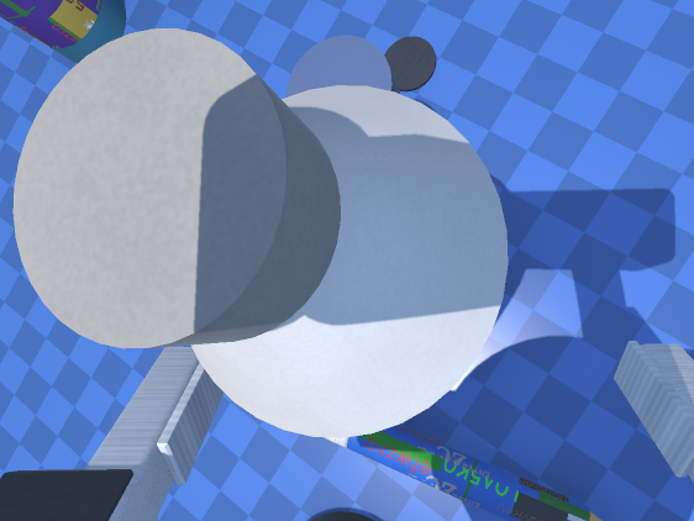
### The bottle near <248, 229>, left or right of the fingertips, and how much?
21 mm left

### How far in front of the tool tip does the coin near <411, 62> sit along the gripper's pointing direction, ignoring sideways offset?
134 mm

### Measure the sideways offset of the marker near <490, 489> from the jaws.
28 mm right

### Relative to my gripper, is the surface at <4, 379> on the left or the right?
left

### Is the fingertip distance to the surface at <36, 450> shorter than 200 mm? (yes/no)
no

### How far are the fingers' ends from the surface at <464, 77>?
138 mm

